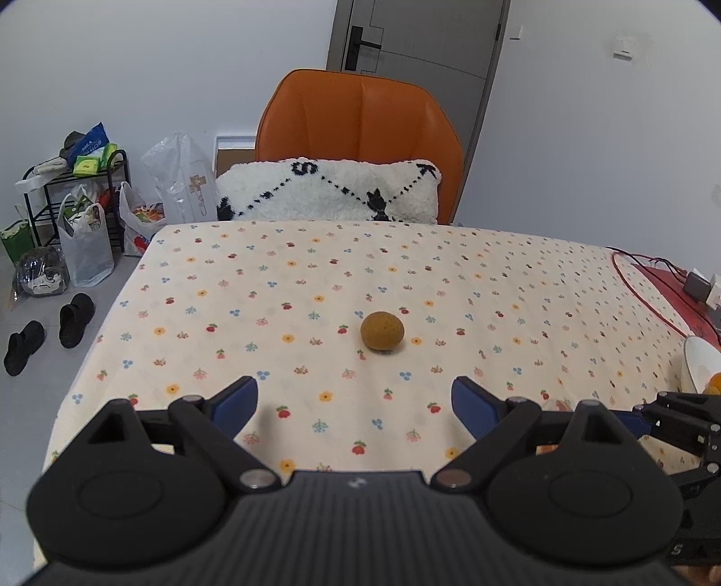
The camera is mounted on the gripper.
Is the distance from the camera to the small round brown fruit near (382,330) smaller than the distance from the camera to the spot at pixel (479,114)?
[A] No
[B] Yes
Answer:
[B] Yes
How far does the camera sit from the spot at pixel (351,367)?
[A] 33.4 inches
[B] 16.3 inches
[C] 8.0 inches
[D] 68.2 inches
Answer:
[C] 8.0 inches
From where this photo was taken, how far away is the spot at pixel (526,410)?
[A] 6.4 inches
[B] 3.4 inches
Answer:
[B] 3.4 inches
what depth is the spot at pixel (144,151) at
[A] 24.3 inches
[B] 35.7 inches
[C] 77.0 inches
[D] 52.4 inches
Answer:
[D] 52.4 inches
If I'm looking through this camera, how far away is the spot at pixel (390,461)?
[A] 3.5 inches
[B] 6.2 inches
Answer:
[B] 6.2 inches
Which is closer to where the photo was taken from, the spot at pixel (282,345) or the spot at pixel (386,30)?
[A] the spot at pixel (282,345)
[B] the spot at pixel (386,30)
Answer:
[A] the spot at pixel (282,345)
